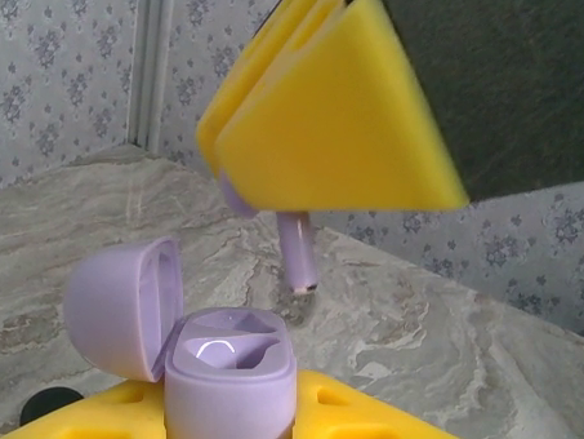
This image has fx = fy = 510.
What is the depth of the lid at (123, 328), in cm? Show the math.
Actual span ≈ 2.0 cm
Opposite edges: (123, 244), (123, 376)
Apparent span = 376 - 244 = 132 px
Depth = focal length × actual span / apparent span = 510 × 2.0 / 132 = 7.7 cm
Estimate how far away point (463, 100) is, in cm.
7.1
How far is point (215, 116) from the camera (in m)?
0.11
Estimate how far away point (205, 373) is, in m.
0.07
